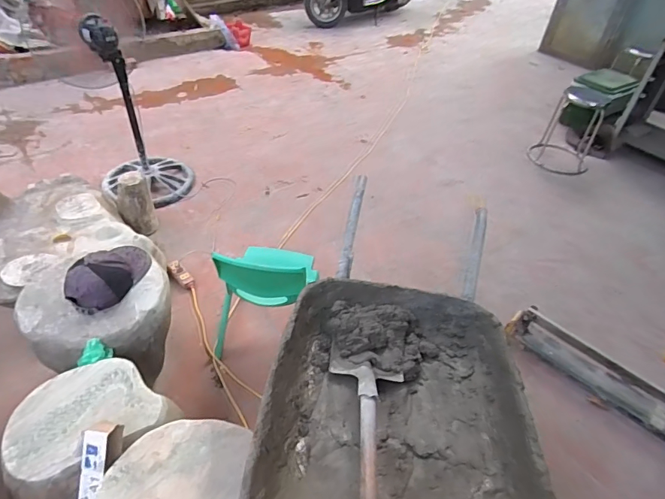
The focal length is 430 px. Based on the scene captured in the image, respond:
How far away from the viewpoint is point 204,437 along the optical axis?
99.8 cm

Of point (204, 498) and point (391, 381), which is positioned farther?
point (391, 381)

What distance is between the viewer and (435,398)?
110.5 cm

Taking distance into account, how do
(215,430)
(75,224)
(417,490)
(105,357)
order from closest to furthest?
(417,490)
(215,430)
(105,357)
(75,224)

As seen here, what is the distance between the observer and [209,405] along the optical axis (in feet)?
4.756

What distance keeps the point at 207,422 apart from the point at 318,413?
267 millimetres

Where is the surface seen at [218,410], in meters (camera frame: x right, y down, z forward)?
(-0.382, 0.538, 1.436)

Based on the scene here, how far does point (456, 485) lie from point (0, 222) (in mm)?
1943

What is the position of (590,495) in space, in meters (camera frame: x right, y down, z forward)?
(0.866, 0.827, 1.465)

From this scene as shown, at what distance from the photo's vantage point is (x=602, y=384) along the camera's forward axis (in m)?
1.656

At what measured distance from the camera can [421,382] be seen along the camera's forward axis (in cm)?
113.8

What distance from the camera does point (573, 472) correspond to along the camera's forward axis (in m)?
1.506

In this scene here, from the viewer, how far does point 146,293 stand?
1.320 meters

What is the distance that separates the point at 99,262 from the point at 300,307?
0.619 meters

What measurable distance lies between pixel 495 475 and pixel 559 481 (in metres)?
0.823

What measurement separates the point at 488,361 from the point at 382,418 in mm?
324

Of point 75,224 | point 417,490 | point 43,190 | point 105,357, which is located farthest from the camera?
point 43,190

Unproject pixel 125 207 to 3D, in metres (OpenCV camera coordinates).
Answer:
(-0.955, -0.193, 1.976)

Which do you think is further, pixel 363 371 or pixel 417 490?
pixel 363 371

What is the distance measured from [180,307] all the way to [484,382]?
1210mm

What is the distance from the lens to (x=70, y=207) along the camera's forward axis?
1.878 metres

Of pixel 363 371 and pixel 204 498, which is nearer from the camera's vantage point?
pixel 204 498

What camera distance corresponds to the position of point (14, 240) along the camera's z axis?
169.6cm
